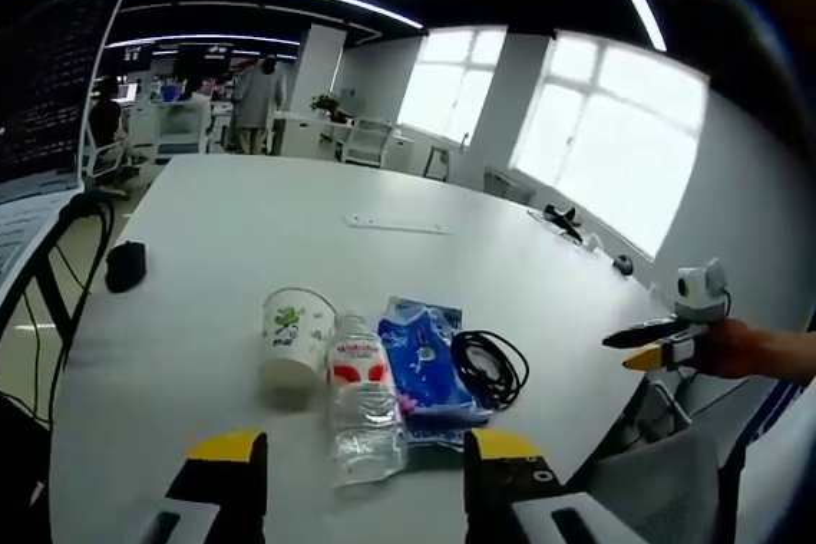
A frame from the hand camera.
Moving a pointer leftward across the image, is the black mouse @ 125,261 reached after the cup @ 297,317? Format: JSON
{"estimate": "yes"}
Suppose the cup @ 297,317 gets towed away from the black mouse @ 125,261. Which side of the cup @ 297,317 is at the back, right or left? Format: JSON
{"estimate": "left"}
